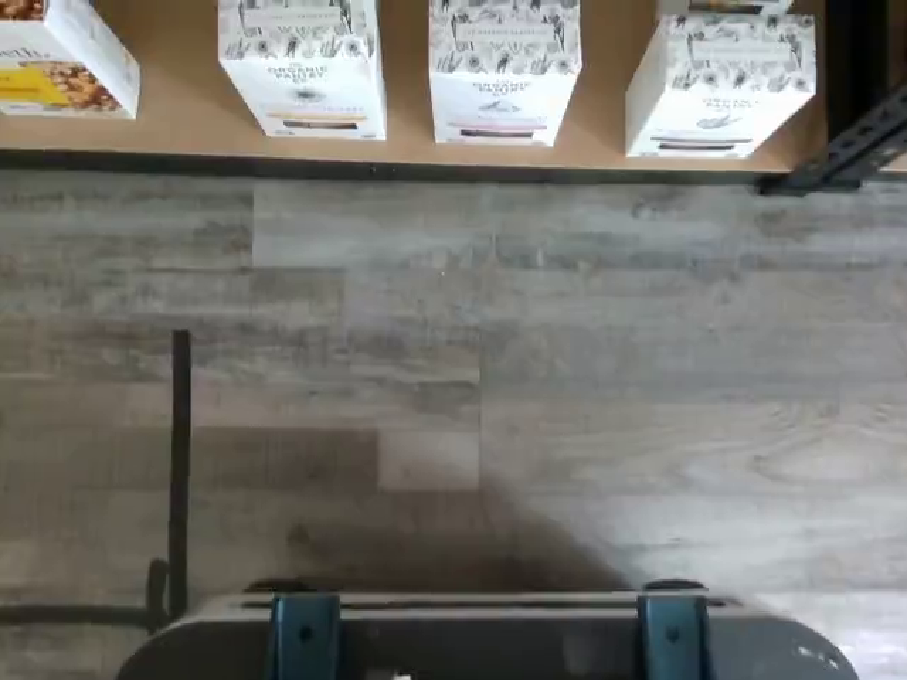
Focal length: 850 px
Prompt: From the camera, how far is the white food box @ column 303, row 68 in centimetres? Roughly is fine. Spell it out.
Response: Seventy centimetres.

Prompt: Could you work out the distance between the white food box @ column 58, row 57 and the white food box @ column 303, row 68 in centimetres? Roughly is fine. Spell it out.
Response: Twenty-two centimetres.

